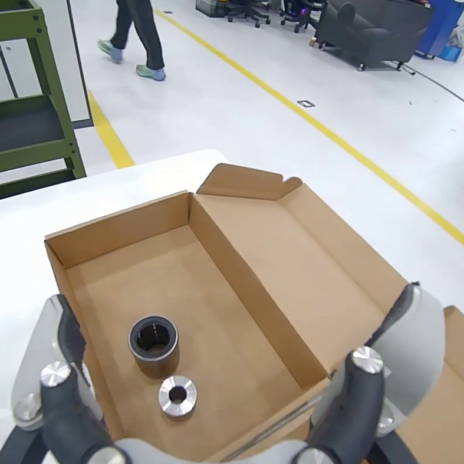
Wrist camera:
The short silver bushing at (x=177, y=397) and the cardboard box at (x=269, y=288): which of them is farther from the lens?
the cardboard box

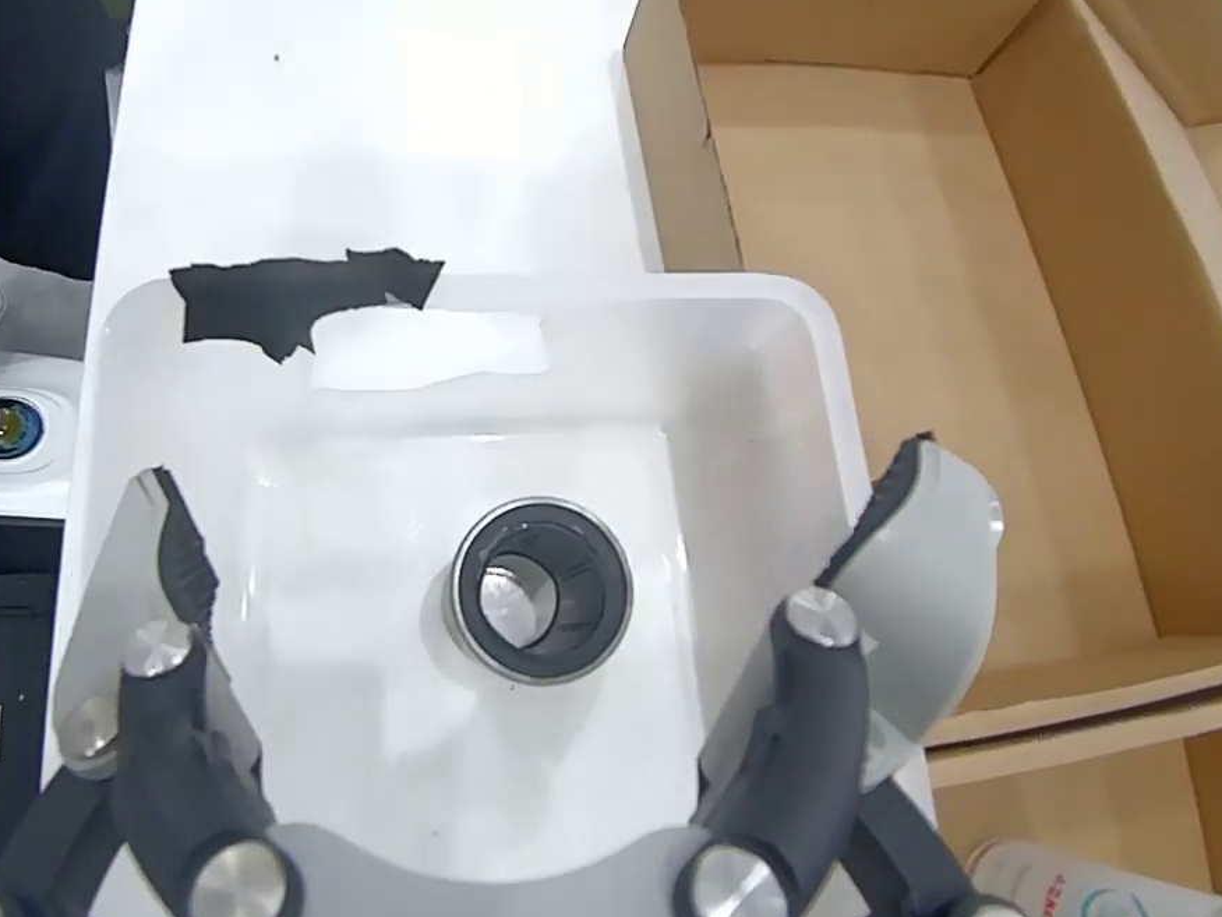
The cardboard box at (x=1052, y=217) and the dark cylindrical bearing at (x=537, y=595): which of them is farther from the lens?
the cardboard box

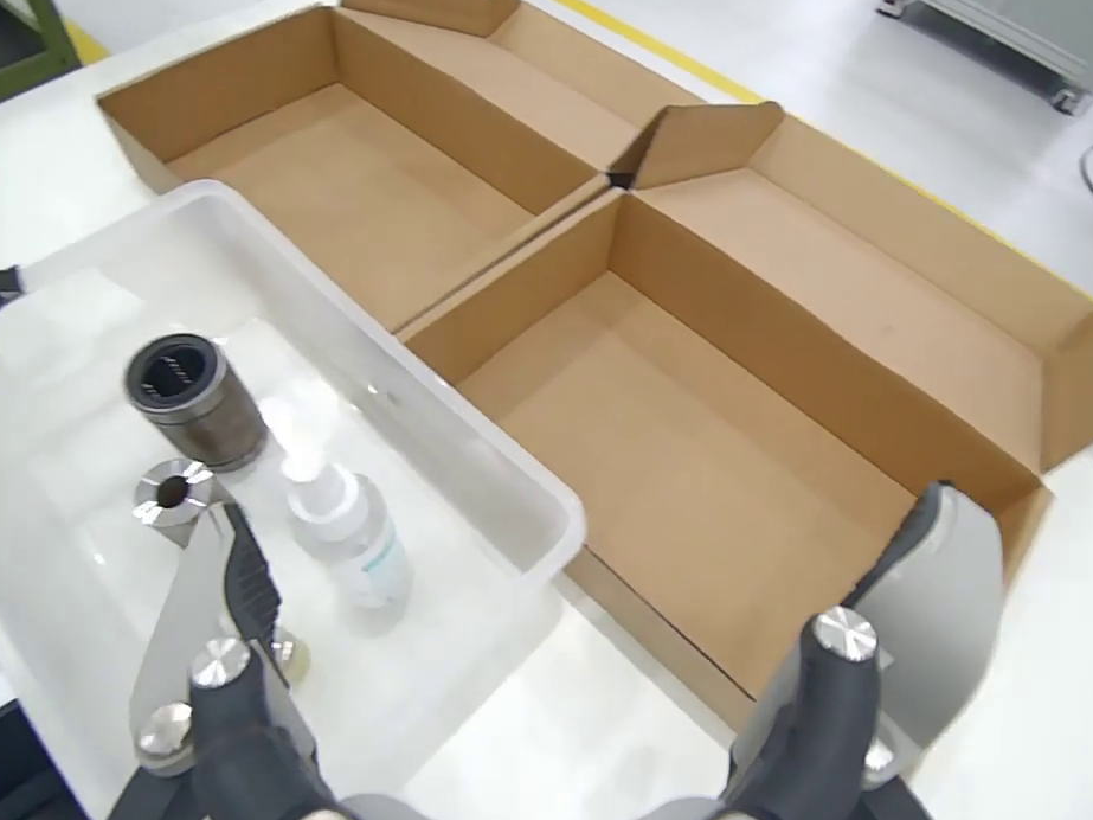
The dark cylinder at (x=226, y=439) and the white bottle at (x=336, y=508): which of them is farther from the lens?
the dark cylinder

